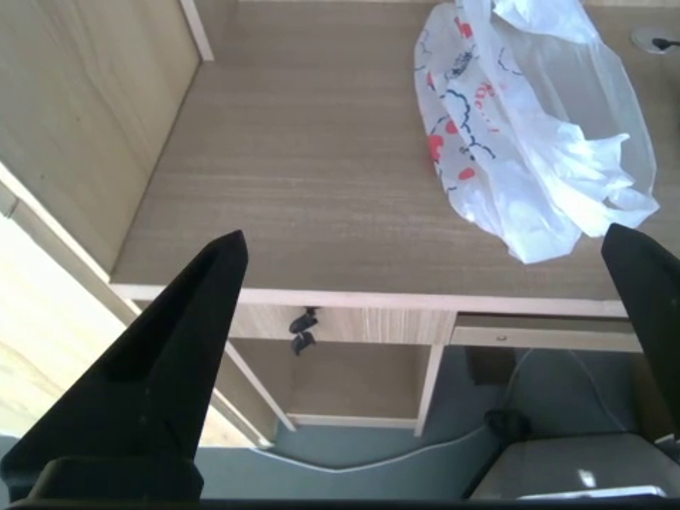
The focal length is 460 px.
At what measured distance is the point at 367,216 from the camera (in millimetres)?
453

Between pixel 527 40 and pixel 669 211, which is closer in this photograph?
pixel 669 211

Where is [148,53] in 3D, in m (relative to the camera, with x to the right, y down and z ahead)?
(-0.191, -0.202, 0.491)

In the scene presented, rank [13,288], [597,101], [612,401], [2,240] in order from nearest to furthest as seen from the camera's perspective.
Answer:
[2,240], [13,288], [597,101], [612,401]

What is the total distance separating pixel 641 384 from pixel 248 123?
0.98 m

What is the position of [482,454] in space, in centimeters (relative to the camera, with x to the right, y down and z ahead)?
(30.1, 42.0, 95.7)

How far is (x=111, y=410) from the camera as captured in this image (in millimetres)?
80

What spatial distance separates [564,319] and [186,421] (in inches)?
18.27

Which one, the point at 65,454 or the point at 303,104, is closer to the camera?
the point at 65,454

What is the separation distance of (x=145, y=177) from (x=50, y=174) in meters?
0.13

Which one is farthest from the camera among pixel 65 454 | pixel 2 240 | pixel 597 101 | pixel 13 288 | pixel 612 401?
pixel 612 401

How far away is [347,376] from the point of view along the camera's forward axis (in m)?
0.97

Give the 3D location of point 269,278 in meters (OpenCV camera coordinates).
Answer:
(-0.061, 0.021, 0.422)

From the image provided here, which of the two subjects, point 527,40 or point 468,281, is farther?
point 527,40

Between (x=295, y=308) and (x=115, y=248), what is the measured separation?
0.563ft

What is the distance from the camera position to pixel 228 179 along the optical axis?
49.4cm

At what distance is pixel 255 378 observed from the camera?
28.87 inches

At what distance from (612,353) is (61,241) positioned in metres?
1.10

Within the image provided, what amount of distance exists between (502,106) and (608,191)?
0.377ft

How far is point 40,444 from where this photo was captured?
74 millimetres

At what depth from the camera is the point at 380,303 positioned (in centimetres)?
41.3

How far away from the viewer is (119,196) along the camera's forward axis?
0.45m

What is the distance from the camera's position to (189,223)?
18.29 inches
